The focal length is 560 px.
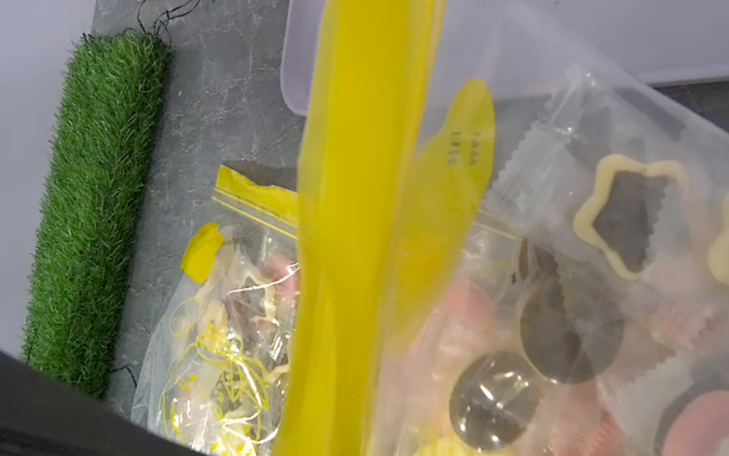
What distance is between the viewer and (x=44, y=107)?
69.2 cm

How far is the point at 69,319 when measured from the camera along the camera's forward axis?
0.499m

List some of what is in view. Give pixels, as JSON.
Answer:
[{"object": "bag", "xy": [600, 140]}]

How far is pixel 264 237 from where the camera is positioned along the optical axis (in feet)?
1.164

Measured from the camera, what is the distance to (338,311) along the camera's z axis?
8.9 centimetres

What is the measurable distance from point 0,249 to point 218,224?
1.377ft

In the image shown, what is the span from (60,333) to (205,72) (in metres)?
0.242

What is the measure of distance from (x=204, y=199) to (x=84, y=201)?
5.24 inches

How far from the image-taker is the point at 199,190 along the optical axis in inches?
18.15

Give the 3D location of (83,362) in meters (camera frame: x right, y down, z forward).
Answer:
(-0.242, 0.108, 0.510)

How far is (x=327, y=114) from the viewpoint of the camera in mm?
83

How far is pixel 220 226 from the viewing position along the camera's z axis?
15.71 inches

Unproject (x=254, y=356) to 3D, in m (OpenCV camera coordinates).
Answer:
(-0.061, 0.068, 0.329)

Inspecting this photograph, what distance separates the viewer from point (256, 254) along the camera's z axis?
0.352 m

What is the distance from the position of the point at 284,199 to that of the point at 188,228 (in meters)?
0.160
